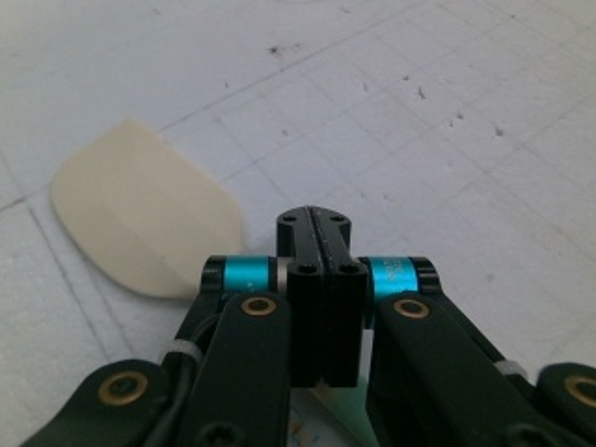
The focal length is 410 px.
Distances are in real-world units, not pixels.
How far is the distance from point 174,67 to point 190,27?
27 millimetres

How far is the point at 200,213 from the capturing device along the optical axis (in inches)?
4.75

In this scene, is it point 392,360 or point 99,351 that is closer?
point 392,360

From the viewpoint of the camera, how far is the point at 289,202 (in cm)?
12.6

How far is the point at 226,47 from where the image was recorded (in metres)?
0.16

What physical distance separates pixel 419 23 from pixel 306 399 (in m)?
0.16

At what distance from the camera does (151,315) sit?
0.339ft

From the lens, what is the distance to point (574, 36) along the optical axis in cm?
17.9

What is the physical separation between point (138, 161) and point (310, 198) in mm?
57

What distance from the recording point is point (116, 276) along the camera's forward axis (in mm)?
108

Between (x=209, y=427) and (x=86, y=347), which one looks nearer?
(x=209, y=427)

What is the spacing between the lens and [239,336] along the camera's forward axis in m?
0.06

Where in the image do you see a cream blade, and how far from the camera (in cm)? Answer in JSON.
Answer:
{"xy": [146, 218], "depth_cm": 11.8}

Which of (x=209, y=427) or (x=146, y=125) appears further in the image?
(x=146, y=125)

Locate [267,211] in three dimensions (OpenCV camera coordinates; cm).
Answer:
(-1.0, -0.4, 12.3)

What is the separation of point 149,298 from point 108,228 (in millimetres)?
26

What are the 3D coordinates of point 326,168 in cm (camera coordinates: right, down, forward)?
(0.9, -1.8, 13.3)

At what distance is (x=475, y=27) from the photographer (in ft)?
0.59
